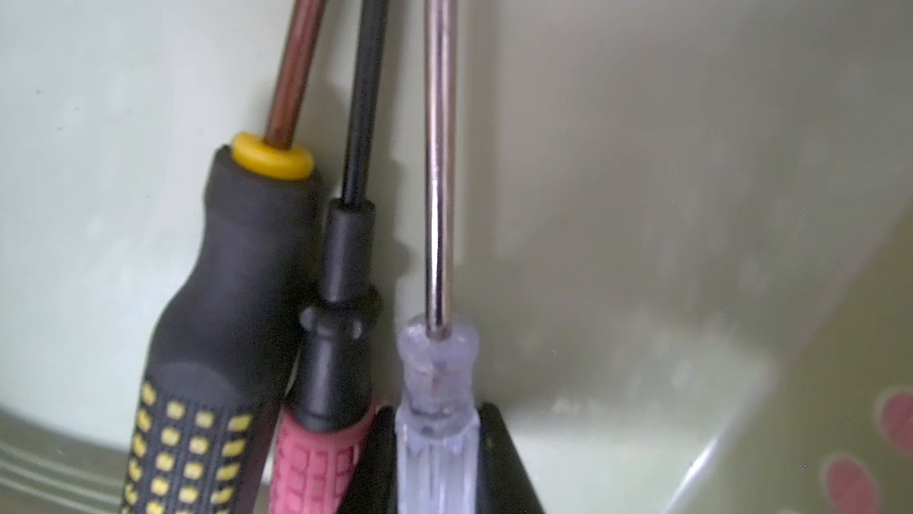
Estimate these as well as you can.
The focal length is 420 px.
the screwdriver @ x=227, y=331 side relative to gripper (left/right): Left
